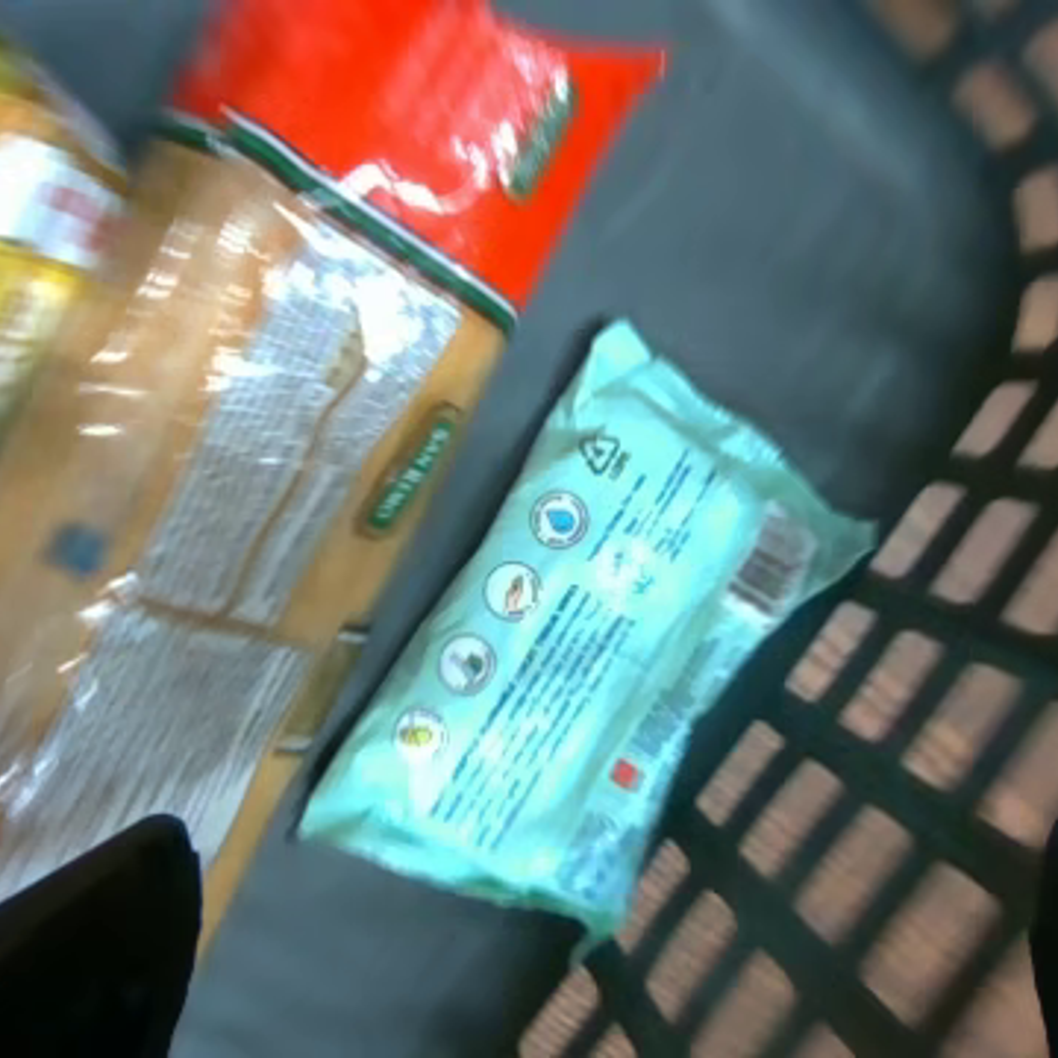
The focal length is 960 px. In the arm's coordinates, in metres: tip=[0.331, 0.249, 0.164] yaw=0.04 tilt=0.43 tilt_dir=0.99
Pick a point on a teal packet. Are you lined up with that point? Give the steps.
Teal packet: pixel (665, 542)
Going straight down, the gripper lands at: (450, 622)
Error right in the picture: about 0.049 m
Error up in the picture: about 0.017 m
Picture right, in the arm's axes = (cos(yaw), sin(yaw)) = (cos(0.04), sin(0.04)) = (0.999, 0.040)
Picture up, in the arm's axes = (-sin(yaw), cos(yaw)) = (-0.040, 0.999)
Move = error right * picture right + error up * picture up = 0.049 * (0.999, 0.040) + 0.017 * (-0.040, 0.999) = (0.048, 0.019) m
New position = tip + move = (0.331, 0.249) + (0.048, 0.019) = (0.379, 0.268) m
Distance to move = sqrt(0.048^2 + 0.019^2) = 0.052 m
Lined up (within 0.02 m)? 0.052 >= 0.02, so no
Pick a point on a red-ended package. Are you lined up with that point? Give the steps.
Red-ended package: pixel (430, 116)
Going straight down, the gripper lands at: (450, 622)
Error right in the picture: about -0.006 m
Error up in the picture: about 0.102 m
Picture right, in the arm's axes = (cos(yaw), sin(yaw)) = (cos(0.04), sin(0.04)) = (0.999, 0.040)
Picture up, in the arm's axes = (-sin(yaw), cos(yaw)) = (-0.040, 0.999)
Move = error right * picture right + error up * picture up = -0.006 * (0.999, 0.040) + 0.102 * (-0.040, 0.999) = (-0.010, 0.102) m
New position = tip + move = (0.331, 0.249) + (-0.010, 0.102) = (0.321, 0.351) m
Distance to move = sqrt((-0.010)^2 + 0.102^2) = 0.102 m
Lined up (within 0.02 m)? 0.102 >= 0.02, so no
